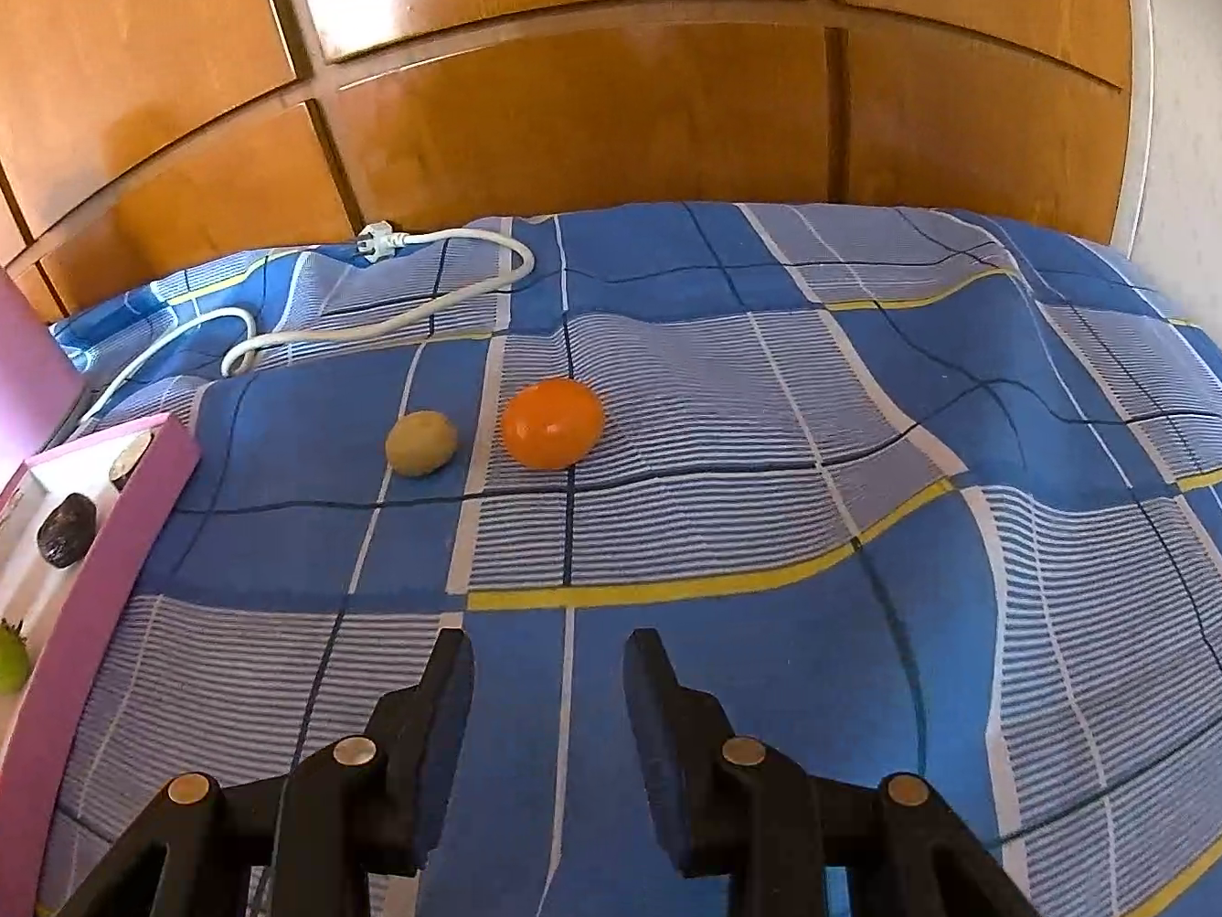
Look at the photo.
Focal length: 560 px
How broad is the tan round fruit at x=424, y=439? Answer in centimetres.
3.0cm
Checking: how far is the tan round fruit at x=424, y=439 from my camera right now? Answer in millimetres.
217mm
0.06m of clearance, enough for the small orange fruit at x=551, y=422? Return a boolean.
true
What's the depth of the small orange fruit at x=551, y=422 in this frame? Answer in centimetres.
20.1cm
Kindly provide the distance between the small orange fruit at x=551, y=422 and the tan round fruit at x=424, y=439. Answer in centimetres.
5.3cm
